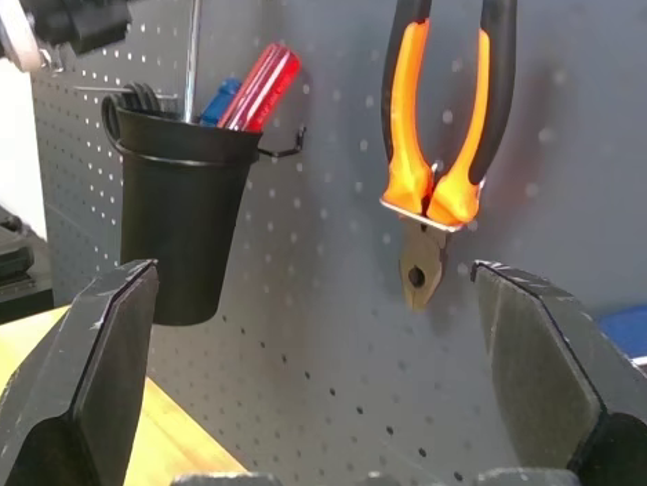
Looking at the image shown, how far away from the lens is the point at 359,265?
0.336m

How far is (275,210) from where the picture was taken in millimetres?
381

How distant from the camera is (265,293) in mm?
405

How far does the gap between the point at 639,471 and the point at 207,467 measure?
0.452 meters

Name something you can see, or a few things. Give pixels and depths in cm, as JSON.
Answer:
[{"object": "black cup holder", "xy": [178, 214], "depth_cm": 29.7}, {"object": "hanging pliers", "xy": [407, 118], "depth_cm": 25.3}]

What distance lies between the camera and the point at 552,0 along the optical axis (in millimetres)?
235

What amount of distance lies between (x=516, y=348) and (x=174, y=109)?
387 mm

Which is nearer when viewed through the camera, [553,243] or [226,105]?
[553,243]

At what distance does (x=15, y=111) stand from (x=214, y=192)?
3.463 ft

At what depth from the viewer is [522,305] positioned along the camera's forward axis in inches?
4.18

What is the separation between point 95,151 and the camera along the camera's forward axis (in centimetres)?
55.8

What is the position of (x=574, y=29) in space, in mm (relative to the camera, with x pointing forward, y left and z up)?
(232, -102, 87)

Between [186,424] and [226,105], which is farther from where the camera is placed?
[186,424]

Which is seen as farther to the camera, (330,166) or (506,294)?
(330,166)

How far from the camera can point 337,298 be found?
0.355 m

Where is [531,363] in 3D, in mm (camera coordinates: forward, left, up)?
(101, -37, -22)

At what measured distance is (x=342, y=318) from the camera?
354mm

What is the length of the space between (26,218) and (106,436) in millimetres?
1290
